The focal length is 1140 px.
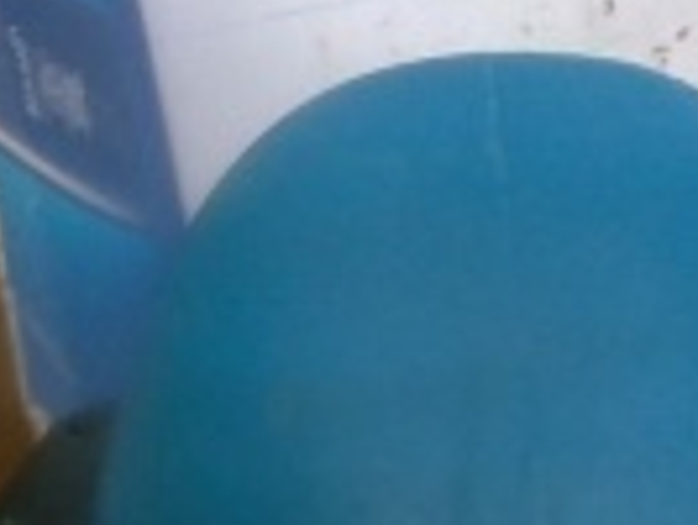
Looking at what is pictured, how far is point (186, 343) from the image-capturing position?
0.083 meters

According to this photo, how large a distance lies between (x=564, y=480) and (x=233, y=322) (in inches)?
1.03

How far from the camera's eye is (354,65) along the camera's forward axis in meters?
0.399

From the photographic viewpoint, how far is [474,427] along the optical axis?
72mm

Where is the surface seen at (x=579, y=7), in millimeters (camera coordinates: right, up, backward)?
(77, 84, -391)

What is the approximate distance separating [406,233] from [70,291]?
0.670 ft

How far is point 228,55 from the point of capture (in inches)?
15.91

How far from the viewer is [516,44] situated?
1.290ft

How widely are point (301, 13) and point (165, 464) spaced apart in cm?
33.9

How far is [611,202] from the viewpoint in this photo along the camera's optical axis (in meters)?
0.083

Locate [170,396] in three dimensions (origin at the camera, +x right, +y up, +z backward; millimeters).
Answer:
(-13, -10, -81)

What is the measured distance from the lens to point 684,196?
0.277ft

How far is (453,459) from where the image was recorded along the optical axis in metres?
0.071

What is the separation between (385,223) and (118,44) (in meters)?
0.302

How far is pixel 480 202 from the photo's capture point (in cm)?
8.3

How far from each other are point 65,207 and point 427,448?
0.228 meters

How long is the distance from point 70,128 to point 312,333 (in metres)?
0.238

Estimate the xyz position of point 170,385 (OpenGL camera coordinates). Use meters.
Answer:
(-0.013, -0.009, -0.082)
